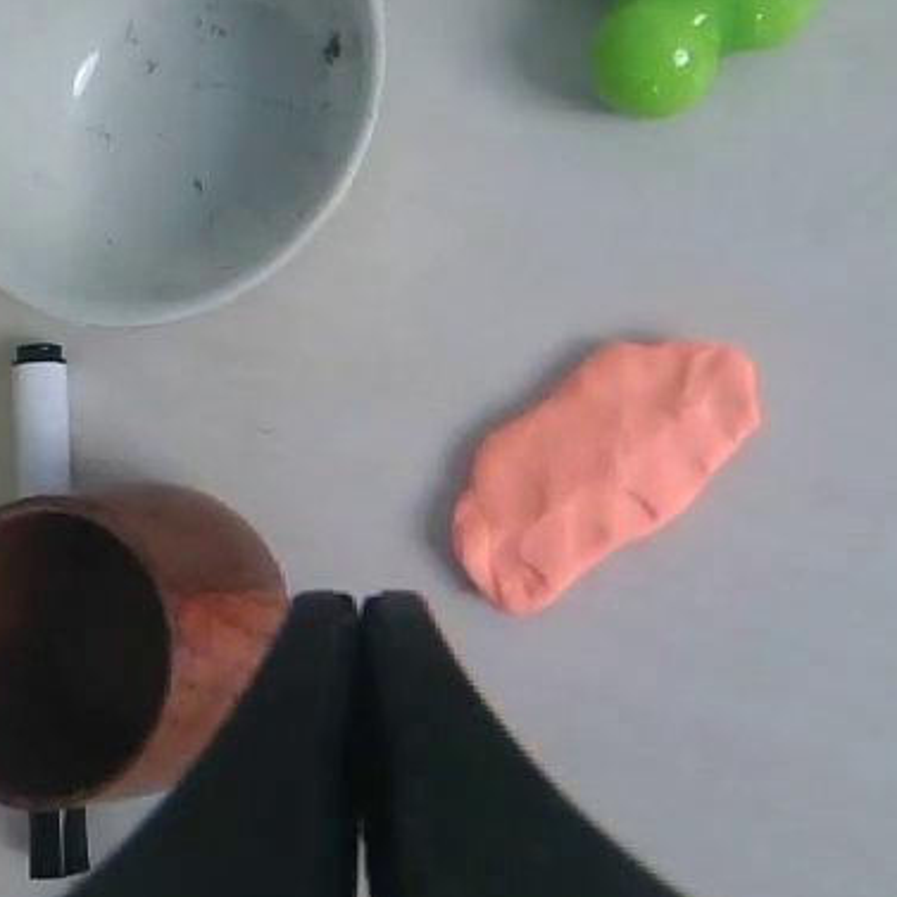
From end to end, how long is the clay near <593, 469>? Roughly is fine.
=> 9 cm
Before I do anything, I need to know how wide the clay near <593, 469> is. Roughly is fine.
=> 4 cm
